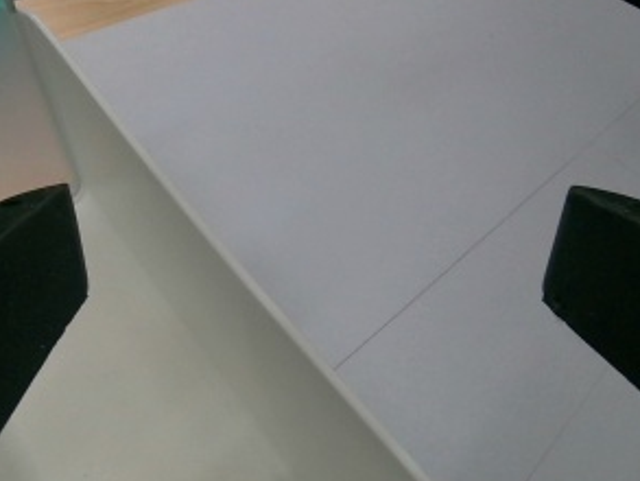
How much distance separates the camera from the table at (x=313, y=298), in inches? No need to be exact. 10 inches.
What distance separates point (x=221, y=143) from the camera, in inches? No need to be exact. 12 inches.
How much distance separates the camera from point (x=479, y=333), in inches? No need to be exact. 10 inches.
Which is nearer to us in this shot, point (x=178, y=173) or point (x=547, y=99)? Point (x=178, y=173).
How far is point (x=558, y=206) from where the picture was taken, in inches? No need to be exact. 13 inches.
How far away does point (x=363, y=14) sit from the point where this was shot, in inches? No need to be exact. 17 inches.
